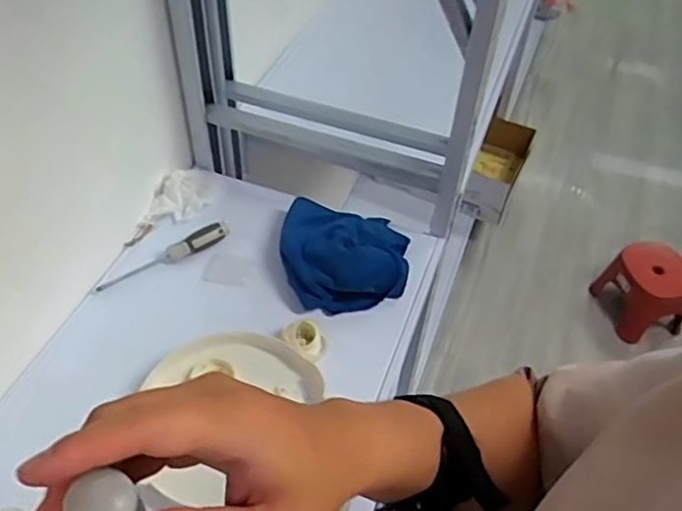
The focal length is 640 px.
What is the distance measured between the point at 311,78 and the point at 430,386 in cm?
132.9

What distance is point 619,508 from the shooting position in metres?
0.296

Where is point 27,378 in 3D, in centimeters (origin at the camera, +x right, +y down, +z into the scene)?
(-37.5, 14.7, 76.1)

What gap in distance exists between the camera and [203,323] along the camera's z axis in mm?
838

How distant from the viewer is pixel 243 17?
1.302 metres

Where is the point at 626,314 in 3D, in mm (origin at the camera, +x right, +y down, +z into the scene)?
(903, 188, 2017)

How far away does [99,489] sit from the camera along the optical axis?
250 millimetres

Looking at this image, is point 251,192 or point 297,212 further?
point 251,192

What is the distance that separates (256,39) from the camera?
1341mm

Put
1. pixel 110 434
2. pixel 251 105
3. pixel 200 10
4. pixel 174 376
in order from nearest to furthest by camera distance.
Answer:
pixel 110 434
pixel 174 376
pixel 200 10
pixel 251 105

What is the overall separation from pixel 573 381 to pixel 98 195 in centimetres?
72.7

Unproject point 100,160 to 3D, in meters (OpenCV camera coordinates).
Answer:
(-0.343, -0.135, 0.911)

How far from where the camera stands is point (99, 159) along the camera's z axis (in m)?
0.909

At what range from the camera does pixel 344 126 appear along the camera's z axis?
94.5 centimetres

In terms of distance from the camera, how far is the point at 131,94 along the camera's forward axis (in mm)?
890

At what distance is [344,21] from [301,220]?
0.925 ft

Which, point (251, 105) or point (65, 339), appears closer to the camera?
point (65, 339)

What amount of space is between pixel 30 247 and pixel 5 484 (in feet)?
1.088

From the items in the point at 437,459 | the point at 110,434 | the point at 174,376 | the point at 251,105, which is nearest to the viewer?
the point at 110,434

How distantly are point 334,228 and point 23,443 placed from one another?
0.458 m

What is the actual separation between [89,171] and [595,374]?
0.740 m

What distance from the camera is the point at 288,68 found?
3.401 feet

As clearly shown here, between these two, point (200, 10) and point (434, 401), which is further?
point (200, 10)
